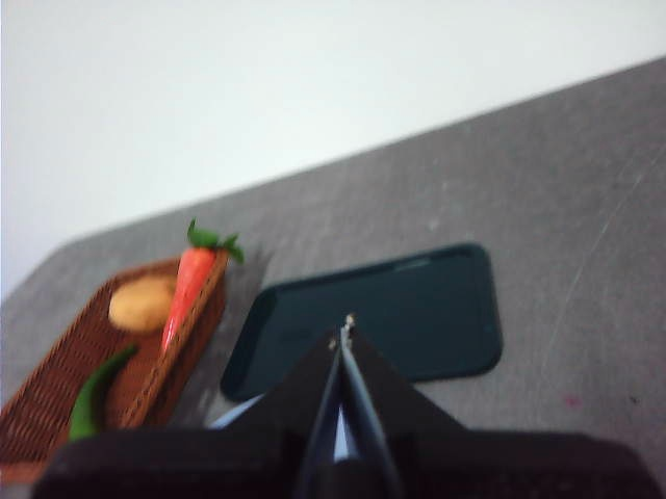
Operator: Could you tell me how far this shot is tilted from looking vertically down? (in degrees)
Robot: 58 degrees
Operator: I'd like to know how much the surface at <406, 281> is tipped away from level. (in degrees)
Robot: 1 degree
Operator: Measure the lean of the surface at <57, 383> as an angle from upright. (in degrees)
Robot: 22 degrees
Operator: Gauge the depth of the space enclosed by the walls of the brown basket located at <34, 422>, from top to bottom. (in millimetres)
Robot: 53 millimetres
